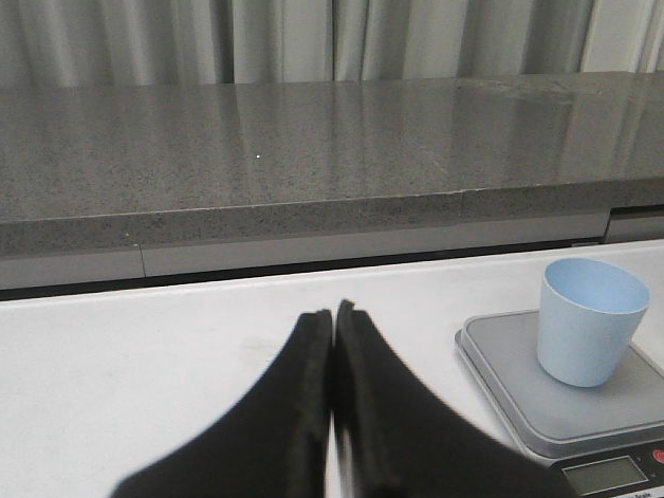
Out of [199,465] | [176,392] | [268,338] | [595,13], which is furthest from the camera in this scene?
[595,13]

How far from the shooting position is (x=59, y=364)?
48.9 cm

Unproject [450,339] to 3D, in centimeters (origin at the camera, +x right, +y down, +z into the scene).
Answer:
(11.8, 9.0, 52.1)

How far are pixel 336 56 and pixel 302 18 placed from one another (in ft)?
0.355

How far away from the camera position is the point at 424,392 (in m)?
0.083

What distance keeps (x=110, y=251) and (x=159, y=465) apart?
55.4 cm

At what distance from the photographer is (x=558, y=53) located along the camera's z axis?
1211mm

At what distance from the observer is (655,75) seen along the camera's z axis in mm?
1189

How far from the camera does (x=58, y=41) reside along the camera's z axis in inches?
39.23

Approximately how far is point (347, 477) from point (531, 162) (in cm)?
66.7

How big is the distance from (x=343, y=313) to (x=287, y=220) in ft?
1.534

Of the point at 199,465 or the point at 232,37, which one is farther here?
the point at 232,37

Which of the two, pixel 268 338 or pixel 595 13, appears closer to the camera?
pixel 268 338

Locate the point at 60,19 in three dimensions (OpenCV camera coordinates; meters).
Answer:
(-0.517, -0.438, 0.979)

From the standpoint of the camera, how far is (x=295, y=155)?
2.308 feet

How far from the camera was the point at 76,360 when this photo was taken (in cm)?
49.4

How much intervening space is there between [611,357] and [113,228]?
47.8 cm

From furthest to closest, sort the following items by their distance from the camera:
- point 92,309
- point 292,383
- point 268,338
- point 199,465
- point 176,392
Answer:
point 92,309 > point 268,338 > point 176,392 > point 292,383 > point 199,465

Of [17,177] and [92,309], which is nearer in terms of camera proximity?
[92,309]

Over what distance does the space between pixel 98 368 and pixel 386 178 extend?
375mm

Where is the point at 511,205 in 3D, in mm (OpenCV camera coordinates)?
(217, -53, 627)

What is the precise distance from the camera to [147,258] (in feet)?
1.914

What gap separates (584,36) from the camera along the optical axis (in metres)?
1.186
